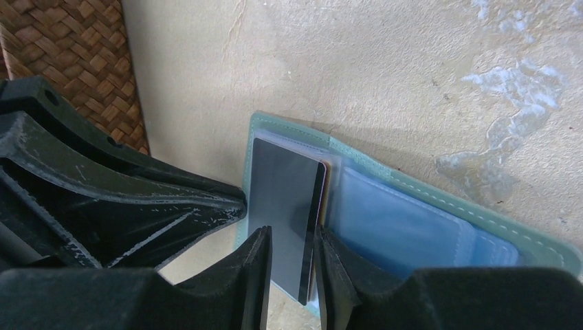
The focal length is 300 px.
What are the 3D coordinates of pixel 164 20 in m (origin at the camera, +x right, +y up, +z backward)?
(-0.095, 0.106, -0.212)

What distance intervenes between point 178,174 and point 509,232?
160 mm

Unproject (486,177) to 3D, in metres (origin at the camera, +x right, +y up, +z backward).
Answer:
(0.080, -0.004, -0.124)

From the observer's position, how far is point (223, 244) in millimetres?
219

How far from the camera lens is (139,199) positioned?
0.449ft

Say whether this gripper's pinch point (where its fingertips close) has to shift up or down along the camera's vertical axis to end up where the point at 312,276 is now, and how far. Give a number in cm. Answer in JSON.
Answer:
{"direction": "down", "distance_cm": 2.6}

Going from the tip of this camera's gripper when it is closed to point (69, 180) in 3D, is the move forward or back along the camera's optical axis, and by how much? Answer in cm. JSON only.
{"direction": "back", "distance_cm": 3.5}

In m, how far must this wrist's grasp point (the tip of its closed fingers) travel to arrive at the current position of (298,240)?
0.02

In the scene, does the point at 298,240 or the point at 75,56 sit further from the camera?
the point at 75,56

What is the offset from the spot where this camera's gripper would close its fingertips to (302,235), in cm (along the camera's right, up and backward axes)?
(0.5, -0.1, -1.9)

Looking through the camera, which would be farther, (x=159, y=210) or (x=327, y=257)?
(x=159, y=210)

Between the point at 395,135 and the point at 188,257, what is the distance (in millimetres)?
194

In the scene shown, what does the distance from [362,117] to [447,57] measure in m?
0.04

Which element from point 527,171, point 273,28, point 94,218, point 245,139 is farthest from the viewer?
point 245,139

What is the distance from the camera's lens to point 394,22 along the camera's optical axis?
0.435ft

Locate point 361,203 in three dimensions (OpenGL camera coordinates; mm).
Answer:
(32, -17, -149)

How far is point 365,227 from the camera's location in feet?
0.49

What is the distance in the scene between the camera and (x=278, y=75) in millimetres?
169

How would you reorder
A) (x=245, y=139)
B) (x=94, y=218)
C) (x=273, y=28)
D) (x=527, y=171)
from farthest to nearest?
1. (x=245, y=139)
2. (x=273, y=28)
3. (x=94, y=218)
4. (x=527, y=171)

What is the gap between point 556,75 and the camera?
0.351ft

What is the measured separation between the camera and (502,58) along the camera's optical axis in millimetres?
114

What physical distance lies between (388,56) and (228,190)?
0.12m

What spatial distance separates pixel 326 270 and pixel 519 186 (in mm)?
85

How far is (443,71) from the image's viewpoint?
126 millimetres

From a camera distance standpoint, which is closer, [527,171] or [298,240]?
[527,171]

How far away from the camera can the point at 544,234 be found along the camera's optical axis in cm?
11.6

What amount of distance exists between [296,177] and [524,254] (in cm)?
10.6
